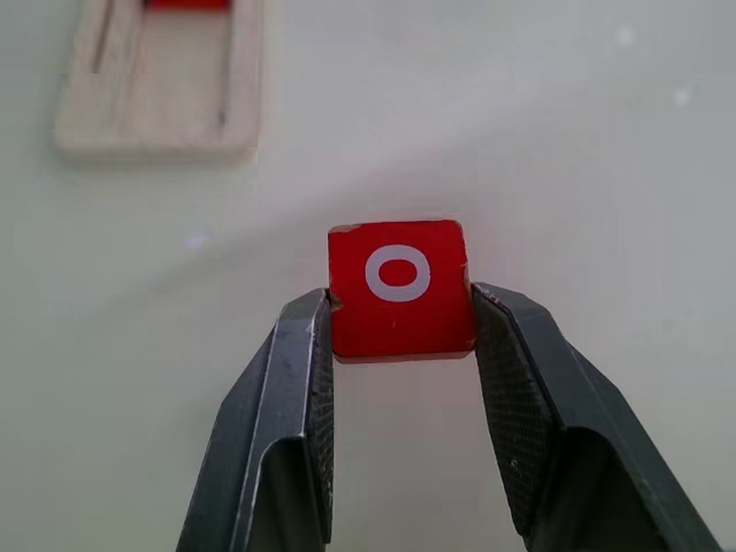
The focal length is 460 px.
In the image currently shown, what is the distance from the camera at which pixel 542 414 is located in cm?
6.1

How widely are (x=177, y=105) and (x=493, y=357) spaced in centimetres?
12.8

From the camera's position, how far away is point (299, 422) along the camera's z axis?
6.1cm

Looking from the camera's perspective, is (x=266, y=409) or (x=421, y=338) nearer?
(x=266, y=409)

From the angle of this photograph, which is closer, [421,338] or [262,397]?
[262,397]

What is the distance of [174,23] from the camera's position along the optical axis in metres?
0.16

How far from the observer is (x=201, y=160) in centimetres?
14.2

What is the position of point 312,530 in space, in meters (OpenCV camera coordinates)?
(-0.007, 0.037, 0.066)

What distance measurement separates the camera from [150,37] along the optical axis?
0.517 ft

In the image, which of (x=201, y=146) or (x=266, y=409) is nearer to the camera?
(x=266, y=409)

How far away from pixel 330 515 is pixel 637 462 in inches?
1.74

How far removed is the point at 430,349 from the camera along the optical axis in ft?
0.31

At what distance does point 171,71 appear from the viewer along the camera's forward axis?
0.15 m

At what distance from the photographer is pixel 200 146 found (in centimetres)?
14.4

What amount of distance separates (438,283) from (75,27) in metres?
0.16

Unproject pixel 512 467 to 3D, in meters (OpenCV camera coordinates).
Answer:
(0.024, 0.031, 0.072)

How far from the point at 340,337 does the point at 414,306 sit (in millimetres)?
17

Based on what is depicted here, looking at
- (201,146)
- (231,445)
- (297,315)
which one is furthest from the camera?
(201,146)

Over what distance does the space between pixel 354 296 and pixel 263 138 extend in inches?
2.92

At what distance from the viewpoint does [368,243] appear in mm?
105

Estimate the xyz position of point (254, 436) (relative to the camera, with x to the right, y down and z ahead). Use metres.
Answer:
(-0.014, 0.022, 0.061)

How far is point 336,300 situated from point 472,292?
1.17 inches

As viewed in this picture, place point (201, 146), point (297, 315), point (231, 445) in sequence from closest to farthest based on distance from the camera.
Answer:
1. point (231, 445)
2. point (297, 315)
3. point (201, 146)
